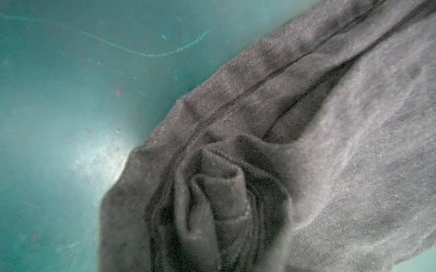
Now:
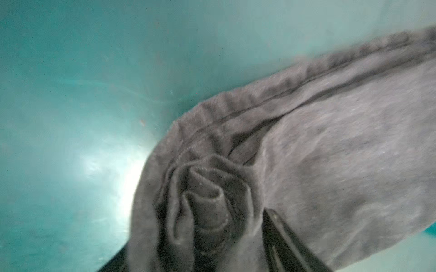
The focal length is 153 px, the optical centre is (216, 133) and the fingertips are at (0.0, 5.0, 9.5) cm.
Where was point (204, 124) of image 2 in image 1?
[230, 97]
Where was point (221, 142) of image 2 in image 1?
[261, 114]
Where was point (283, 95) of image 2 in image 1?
[350, 27]
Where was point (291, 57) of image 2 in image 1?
out of view
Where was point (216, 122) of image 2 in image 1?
[250, 90]
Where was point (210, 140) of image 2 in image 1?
[242, 112]
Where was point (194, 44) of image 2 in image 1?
out of view
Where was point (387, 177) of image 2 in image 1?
out of view
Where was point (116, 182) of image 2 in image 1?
[87, 189]
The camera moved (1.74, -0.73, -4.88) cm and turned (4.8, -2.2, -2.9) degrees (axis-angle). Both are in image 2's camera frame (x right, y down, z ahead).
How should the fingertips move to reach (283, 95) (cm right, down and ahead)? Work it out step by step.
Same point in image 1: (350, 27)
Lens distortion: small
Corrected for the turn = (350, 27) rotated by (-4.8, 2.2, 2.9) degrees = (358, 48)
Shift in x = 358 - 283 = 75 px
Pixels from centre = 358 - 216 = 142 px
Depth = (focal length * move right - pixels from centre * move ahead) / shift = (153 * 1.74 - 142 * (-4.88)) / 75 = (266.22 - (-692.96)) / 75 = 959.18 / 75 = 12.8 cm
Right of the camera: about 5.6 cm
Down from the camera: about -3.0 cm
From the fingertips = (right, down, depth) - fingertips = (5.6, -3.0, 12.8) - (0.0, 5.0, 9.5) = (5.6, -8.0, 3.3) cm
Between the fingers? no
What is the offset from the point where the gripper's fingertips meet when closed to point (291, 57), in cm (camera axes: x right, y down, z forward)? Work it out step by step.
Same point in image 1: out of view, so can't triangulate
Depth by eye: about 13.9 cm
Right of the camera: about 6.8 cm
Down from the camera: about -6.5 cm
From the fingertips = (right, down, depth) - fingertips = (6.8, -6.5, 13.9) - (0.0, 5.0, 9.5) = (6.8, -11.5, 4.4) cm
Between the fingers? no
